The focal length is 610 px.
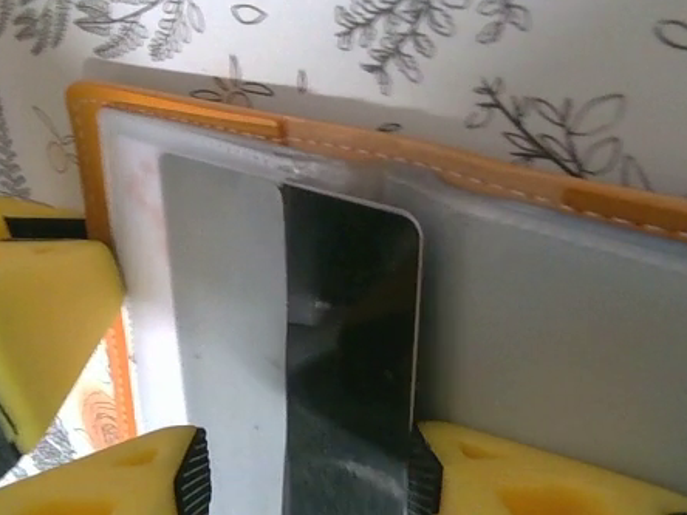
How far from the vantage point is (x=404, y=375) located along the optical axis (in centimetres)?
8.8

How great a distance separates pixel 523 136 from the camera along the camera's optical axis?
0.253 ft

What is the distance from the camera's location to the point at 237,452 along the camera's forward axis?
0.122m

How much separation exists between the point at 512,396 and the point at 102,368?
0.126 metres

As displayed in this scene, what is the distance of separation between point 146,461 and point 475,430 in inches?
1.79

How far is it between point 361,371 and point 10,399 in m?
0.063

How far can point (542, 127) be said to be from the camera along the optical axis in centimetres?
7.5

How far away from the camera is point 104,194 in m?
0.127

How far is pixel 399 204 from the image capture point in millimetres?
83

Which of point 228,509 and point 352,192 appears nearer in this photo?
point 352,192

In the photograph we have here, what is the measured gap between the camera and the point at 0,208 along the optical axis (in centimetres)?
13.7

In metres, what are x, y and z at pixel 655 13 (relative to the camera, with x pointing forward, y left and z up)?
(0.064, -0.033, 0.026)

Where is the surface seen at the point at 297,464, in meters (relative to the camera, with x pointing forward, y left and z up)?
(0.109, 0.008, -0.037)

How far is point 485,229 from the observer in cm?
7.7

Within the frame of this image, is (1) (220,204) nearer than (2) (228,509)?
Yes

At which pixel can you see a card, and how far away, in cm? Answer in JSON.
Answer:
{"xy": [344, 299], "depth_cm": 9.0}

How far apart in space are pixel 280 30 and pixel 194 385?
74mm
